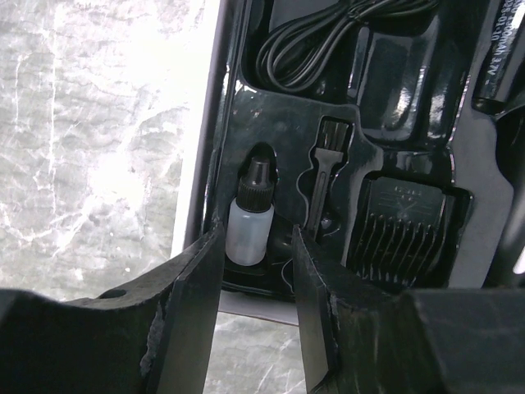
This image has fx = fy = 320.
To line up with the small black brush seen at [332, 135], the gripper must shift right.
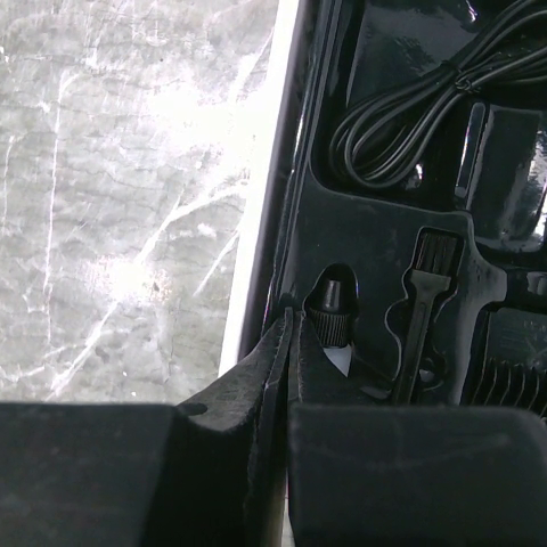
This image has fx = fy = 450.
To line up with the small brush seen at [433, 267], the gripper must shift right.
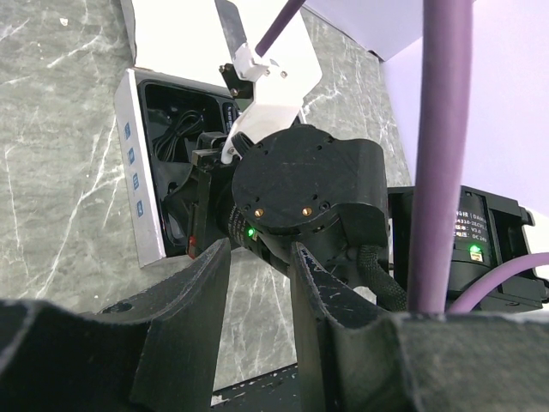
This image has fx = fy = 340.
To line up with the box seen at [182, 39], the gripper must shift left.
